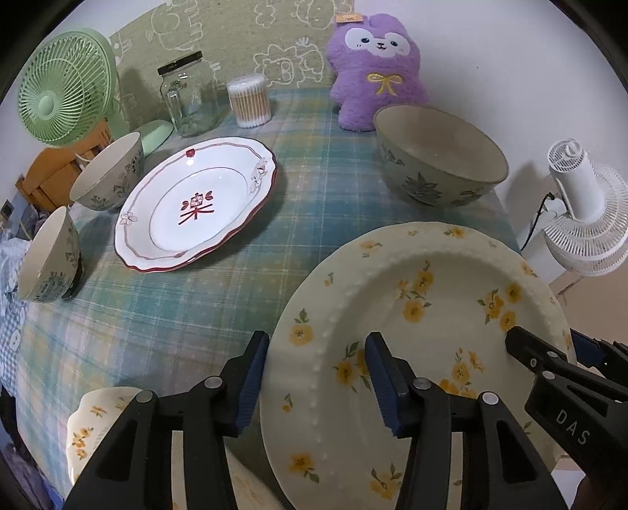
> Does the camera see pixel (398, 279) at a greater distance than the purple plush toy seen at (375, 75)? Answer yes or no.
no
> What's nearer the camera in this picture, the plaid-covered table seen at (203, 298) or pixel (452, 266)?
Pixel (452, 266) is the nearer one.
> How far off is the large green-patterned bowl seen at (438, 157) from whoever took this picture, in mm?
Close to 201 mm.
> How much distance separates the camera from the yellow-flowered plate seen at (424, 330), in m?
The yellow-flowered plate seen at (424, 330) sits about 0.135 m away.
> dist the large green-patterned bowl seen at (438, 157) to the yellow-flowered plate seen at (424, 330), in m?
0.175 m or so.
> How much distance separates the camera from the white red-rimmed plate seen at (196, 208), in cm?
About 21.5 cm from the camera.
